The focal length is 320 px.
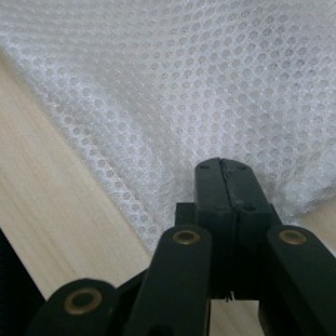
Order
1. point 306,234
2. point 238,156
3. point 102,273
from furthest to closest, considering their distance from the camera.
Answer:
point 102,273 > point 238,156 > point 306,234

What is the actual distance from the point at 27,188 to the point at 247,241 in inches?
3.72

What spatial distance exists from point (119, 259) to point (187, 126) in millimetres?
55

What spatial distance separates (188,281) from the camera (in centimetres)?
5.1

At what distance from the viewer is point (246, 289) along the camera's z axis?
71 mm

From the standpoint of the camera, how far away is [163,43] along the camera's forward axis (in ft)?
0.346

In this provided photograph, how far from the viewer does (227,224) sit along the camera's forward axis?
0.226ft

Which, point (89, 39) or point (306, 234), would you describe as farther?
point (89, 39)

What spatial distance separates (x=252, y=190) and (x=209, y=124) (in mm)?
31

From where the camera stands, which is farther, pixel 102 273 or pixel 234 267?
pixel 102 273

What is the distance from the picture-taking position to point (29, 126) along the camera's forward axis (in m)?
0.132

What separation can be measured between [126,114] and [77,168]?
0.113 feet

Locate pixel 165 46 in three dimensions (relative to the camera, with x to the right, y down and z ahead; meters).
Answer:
(-0.001, -0.040, 0.105)

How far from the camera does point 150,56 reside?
0.106 metres

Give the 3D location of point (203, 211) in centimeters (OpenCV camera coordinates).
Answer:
(0.8, 0.9, 7.0)

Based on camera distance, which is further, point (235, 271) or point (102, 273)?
point (102, 273)

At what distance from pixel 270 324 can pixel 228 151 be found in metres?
0.051

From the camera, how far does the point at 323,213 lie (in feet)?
0.331

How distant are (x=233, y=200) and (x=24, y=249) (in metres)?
0.092

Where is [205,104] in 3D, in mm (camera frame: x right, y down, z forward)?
(12, -20, 101)

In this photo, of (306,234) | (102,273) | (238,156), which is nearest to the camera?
(306,234)

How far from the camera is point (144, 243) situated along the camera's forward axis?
11.0cm

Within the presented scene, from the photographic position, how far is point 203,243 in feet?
0.199
